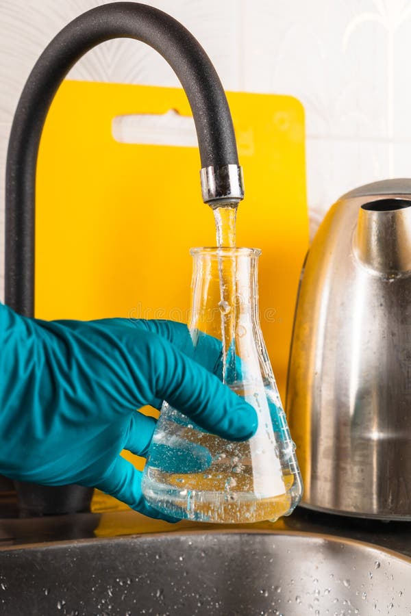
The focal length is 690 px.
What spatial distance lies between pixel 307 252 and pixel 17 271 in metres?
0.28

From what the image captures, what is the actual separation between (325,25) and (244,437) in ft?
2.03

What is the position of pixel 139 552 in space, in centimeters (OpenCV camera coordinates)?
(-5, 19, 54)

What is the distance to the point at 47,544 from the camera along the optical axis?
1.71 feet

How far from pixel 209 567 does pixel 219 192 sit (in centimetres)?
33

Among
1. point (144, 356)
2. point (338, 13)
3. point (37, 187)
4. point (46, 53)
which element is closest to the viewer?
point (144, 356)

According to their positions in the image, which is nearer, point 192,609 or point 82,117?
point 192,609

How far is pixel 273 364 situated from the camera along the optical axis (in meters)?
0.73

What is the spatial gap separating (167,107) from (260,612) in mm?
481

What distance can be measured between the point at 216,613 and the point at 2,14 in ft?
1.93

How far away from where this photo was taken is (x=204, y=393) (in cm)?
32

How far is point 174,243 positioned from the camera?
0.70 meters

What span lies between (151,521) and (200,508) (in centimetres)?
28

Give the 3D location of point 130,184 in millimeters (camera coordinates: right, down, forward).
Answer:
(-76, -125, 697)

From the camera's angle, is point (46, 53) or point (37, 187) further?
point (37, 187)

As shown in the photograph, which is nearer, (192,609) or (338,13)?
(192,609)

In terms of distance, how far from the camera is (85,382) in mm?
342

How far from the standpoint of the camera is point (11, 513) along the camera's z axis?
0.60m

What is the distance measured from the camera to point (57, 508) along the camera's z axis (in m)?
0.60

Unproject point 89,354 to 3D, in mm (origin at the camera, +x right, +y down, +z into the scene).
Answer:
(-58, 23, 343)

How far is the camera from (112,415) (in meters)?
0.35

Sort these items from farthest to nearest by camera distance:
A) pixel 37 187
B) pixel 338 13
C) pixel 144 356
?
pixel 338 13, pixel 37 187, pixel 144 356

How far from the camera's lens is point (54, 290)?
68 cm
